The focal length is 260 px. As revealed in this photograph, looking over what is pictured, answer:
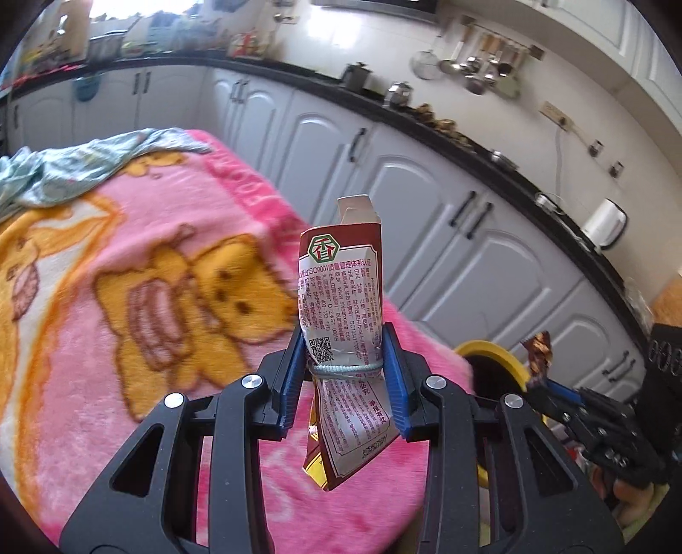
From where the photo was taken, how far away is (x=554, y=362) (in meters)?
0.626

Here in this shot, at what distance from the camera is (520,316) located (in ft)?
2.210

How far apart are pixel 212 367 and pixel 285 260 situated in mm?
162

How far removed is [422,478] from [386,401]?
0.155m

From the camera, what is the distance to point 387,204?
32.52 inches

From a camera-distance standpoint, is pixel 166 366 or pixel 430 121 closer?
pixel 166 366

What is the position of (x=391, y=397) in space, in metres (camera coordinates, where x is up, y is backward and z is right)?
(-0.046, -0.086, 0.018)

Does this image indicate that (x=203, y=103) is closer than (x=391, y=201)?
No

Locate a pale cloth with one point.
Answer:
(77, 171)

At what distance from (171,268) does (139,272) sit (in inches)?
1.49

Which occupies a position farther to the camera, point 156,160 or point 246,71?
point 246,71

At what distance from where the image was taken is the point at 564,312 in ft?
1.871

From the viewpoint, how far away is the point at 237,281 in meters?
0.262

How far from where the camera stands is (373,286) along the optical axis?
112 mm

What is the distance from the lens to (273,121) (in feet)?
3.185

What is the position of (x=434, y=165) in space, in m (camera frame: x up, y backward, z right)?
(0.305, -0.685, 0.270)

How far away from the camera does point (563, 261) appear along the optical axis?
538mm

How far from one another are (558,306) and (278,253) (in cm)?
78.2
